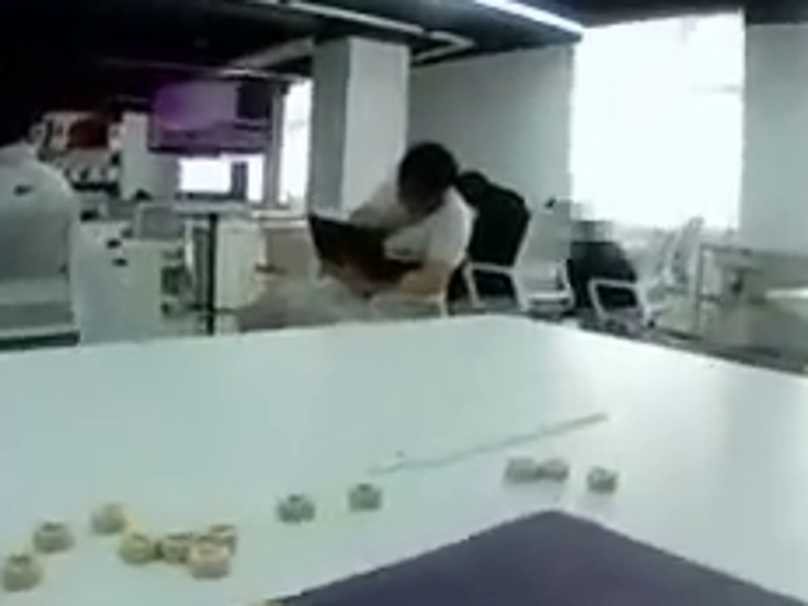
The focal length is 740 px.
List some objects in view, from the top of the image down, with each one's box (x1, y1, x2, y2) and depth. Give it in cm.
white office chair: [462, 207, 577, 315], 392.6 cm
laptop: [308, 214, 420, 280], 255.0 cm
white office chair: [588, 217, 703, 333], 468.8 cm

